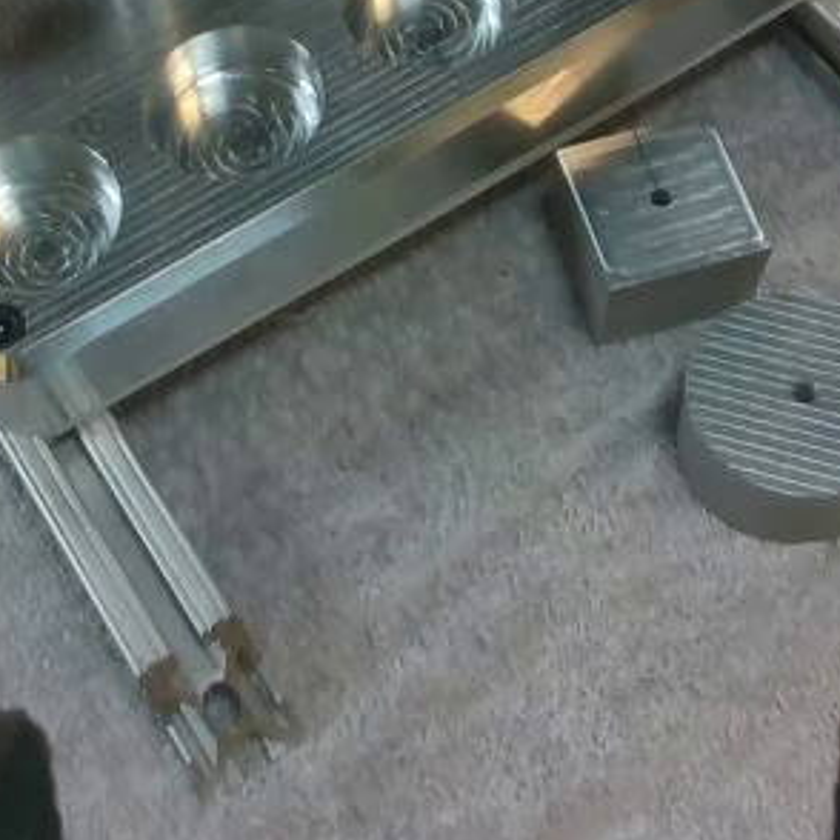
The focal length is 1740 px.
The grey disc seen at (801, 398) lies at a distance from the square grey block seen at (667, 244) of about 4.6 cm.
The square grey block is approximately 4.3 cm in width.
